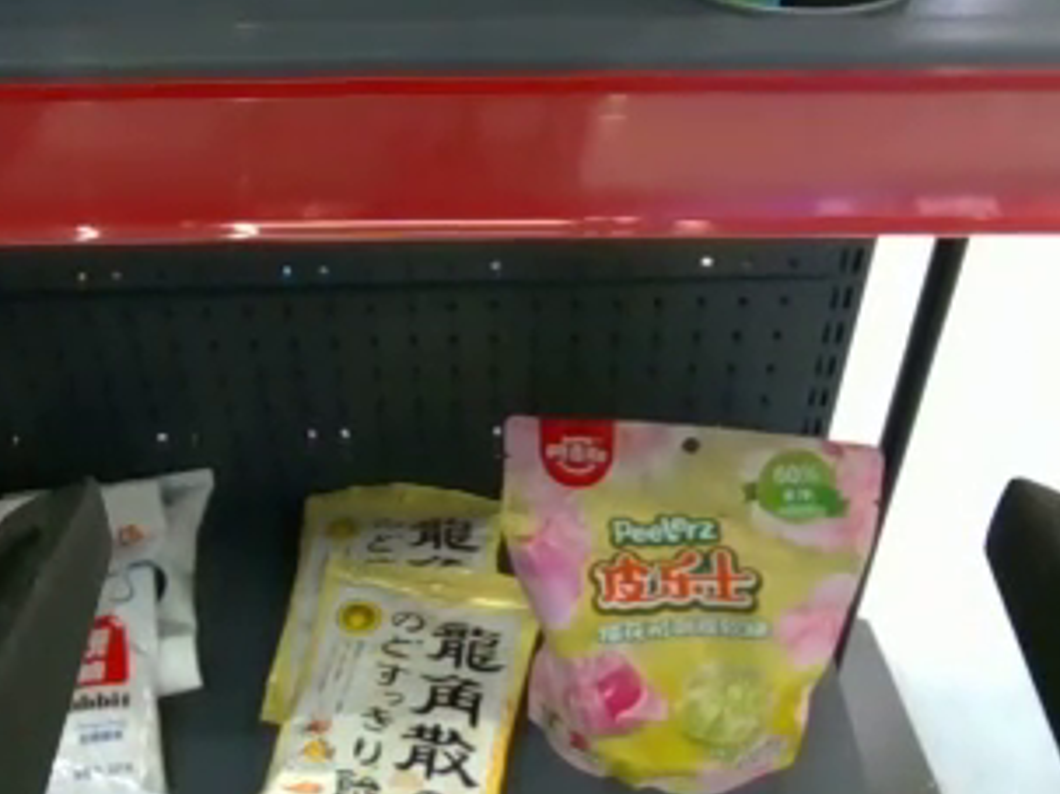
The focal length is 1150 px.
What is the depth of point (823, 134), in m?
0.284
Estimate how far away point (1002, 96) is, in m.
0.281
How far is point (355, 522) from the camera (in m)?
0.749
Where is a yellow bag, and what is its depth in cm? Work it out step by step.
Pixel: (383, 781)
Endpoints: (298, 688), (511, 731)
Apparent span = √((511 - 298)² + (731 - 688)²) = 217 px
Physical span ≈ 12.0 cm
Distance from the camera = focal length · physical span / apparent span = 1150 · 12.0 / 217 = 63.6 cm
